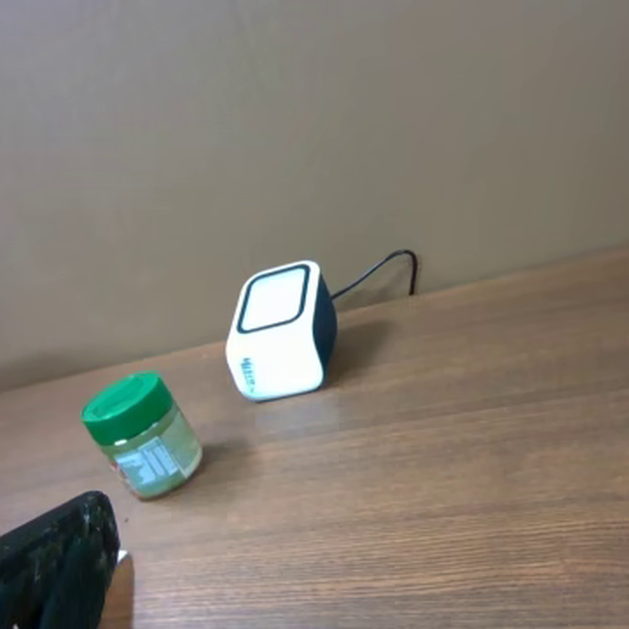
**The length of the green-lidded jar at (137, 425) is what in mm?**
96 mm

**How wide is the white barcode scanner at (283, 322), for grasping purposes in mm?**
107 mm

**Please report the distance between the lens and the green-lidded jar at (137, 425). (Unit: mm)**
428 mm

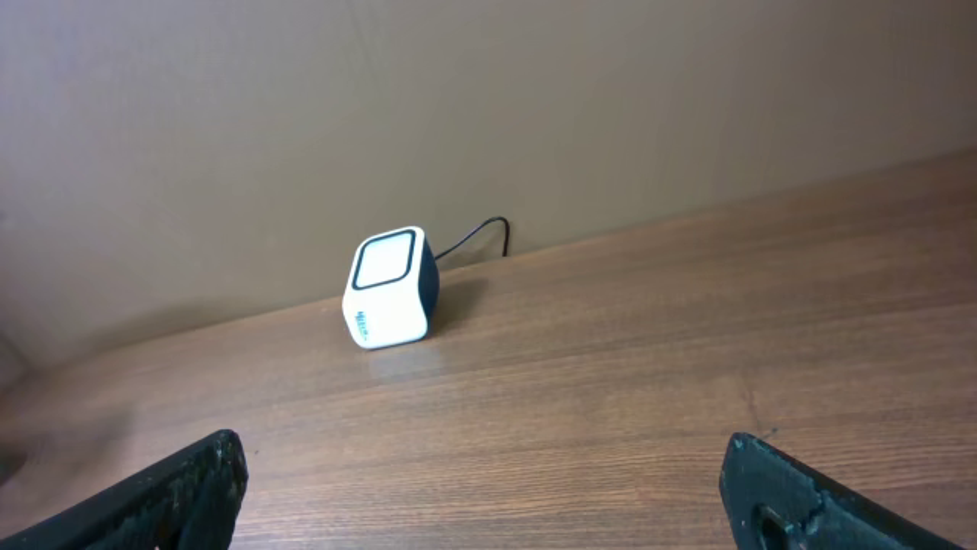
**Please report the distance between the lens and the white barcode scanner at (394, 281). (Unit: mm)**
521 mm

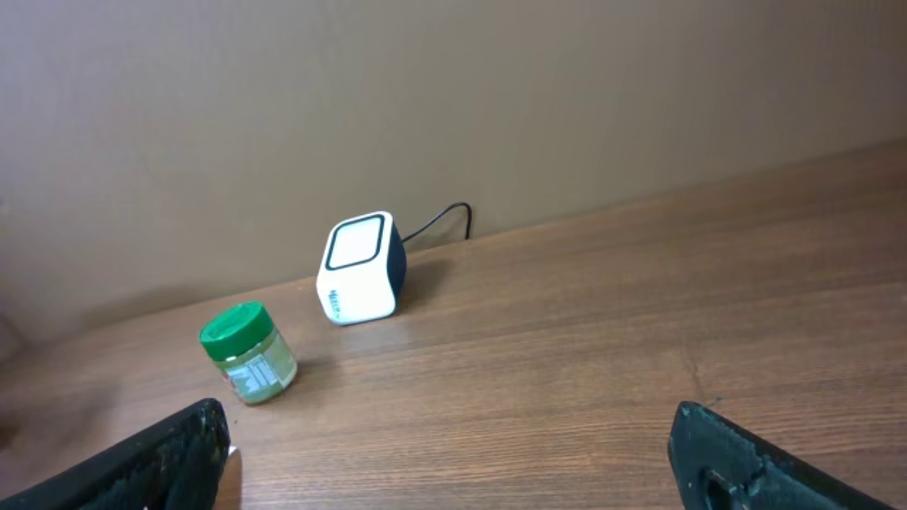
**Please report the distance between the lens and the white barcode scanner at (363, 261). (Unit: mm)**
523 mm

